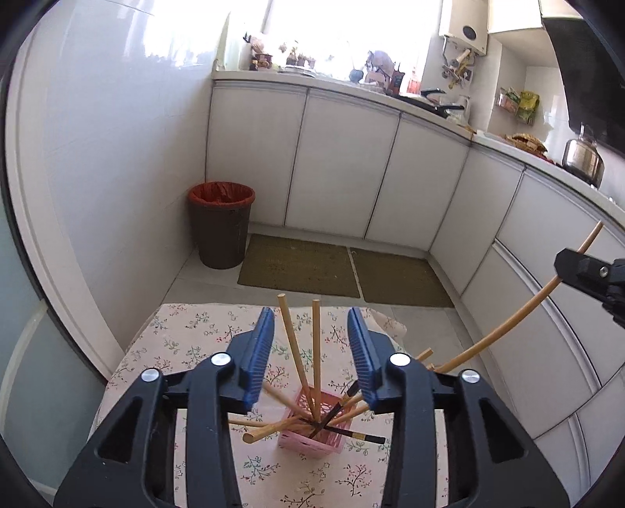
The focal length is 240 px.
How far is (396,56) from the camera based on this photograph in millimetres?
1135

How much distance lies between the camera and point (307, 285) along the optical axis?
975mm

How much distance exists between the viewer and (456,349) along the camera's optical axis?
2.622 ft

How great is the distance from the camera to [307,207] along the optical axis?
1106mm

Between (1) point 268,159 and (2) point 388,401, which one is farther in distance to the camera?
(1) point 268,159

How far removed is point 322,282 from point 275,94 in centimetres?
81.0

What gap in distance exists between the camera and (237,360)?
8.0 centimetres

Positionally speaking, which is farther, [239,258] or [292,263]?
[292,263]

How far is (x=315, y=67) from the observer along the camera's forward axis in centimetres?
118.5

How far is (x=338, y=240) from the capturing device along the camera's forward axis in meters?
1.239

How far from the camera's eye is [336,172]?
3.311 feet

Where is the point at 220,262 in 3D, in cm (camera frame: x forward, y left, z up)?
(93.5, 37.8, -3.1)

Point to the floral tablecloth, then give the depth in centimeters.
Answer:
[188, 340], 37.9 centimeters

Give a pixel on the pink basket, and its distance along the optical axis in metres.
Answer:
[309, 442], 0.207 metres

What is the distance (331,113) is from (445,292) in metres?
1.012

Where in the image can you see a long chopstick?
[504,324]

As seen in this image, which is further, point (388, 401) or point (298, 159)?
point (298, 159)

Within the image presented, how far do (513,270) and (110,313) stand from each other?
125.6cm

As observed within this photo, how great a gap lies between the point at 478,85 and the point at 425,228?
1163 millimetres

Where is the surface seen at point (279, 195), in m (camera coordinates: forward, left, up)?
(1.068, 0.151, 0.270)
